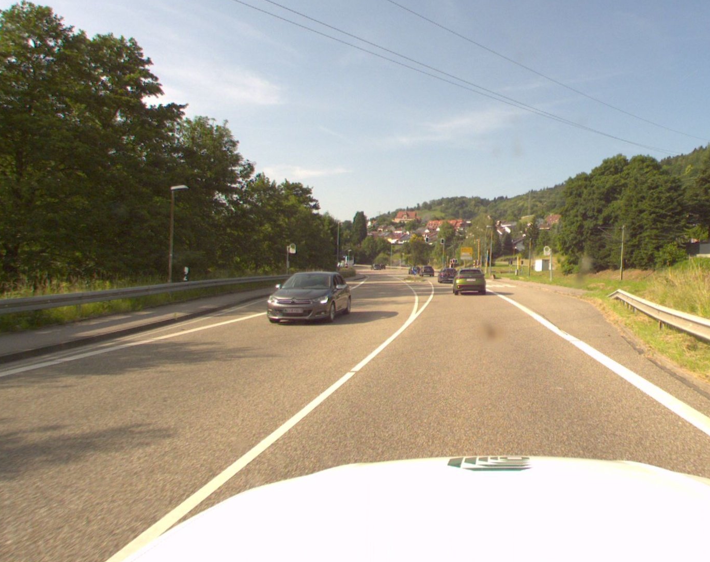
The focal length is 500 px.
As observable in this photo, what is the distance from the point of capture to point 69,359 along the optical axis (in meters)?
10.2

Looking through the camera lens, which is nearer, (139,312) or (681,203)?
(139,312)

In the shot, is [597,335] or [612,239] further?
[612,239]

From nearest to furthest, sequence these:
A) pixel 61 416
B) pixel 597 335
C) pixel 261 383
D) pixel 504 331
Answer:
1. pixel 61 416
2. pixel 261 383
3. pixel 597 335
4. pixel 504 331

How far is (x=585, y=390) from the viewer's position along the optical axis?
19.0 feet

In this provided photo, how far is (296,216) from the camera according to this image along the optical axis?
184 feet

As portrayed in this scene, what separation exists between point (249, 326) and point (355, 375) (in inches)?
301

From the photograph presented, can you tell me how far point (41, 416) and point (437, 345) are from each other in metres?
6.01

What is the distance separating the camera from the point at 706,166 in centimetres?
5971

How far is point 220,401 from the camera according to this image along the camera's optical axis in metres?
6.54

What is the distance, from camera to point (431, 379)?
701 cm

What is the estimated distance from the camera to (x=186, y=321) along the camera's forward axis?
16.7 meters

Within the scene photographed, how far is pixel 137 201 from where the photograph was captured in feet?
88.1

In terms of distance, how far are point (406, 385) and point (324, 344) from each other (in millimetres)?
4254

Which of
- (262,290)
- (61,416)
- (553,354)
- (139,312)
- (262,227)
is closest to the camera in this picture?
(61,416)

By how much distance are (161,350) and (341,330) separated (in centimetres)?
406

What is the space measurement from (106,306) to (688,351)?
15439 mm

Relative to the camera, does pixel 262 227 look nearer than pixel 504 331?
No

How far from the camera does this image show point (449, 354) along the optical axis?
8.78m

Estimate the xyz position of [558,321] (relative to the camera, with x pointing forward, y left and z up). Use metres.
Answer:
(13.24, -5.75, -1.15)

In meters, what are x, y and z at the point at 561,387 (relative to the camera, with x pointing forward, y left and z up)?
(5.88, -2.59, -1.33)

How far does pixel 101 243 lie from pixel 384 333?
1746cm

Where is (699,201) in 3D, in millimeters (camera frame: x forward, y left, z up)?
(58521, -46480, 10596)
